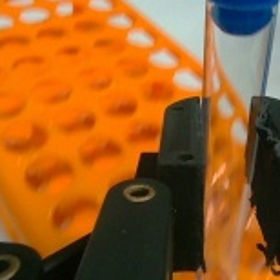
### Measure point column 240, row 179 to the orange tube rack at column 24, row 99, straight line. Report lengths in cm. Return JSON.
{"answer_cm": 12.7}

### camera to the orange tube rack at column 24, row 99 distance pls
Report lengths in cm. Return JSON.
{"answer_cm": 18.6}

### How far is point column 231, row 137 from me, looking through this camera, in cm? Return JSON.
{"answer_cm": 8.1}

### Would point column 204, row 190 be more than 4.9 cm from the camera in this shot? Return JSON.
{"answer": true}

